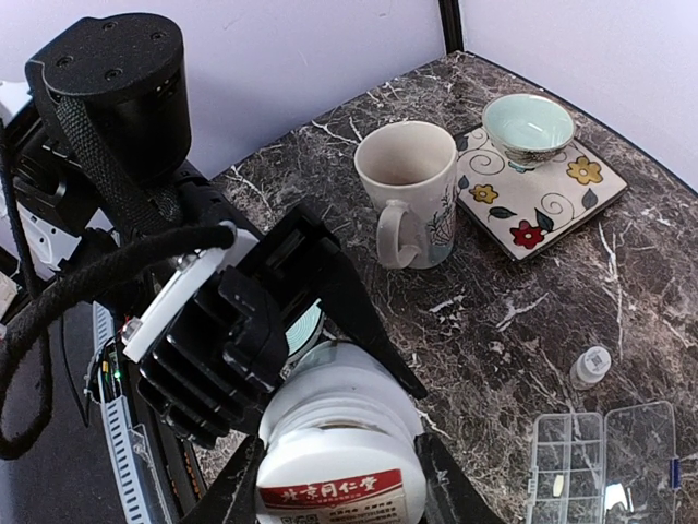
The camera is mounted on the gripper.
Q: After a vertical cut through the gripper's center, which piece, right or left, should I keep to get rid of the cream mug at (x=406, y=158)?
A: Left.
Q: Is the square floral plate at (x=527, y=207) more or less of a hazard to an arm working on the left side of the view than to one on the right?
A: Less.
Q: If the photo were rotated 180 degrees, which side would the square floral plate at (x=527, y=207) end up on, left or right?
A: Left.
